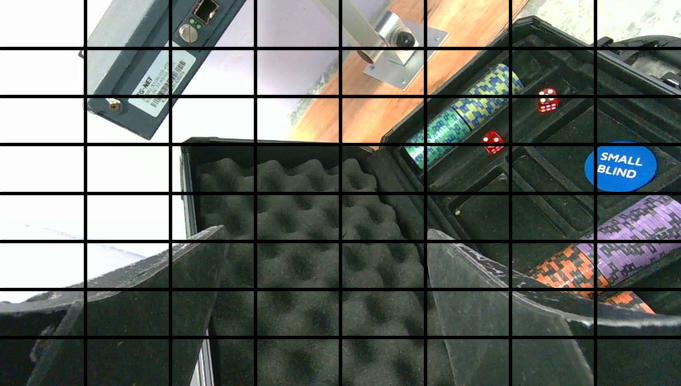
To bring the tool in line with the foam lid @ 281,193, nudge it left.
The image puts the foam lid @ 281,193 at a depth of 345 millimetres.
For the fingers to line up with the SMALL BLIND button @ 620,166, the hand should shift 249 millimetres to the right.
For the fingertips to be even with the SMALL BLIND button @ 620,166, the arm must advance 128 millimetres.
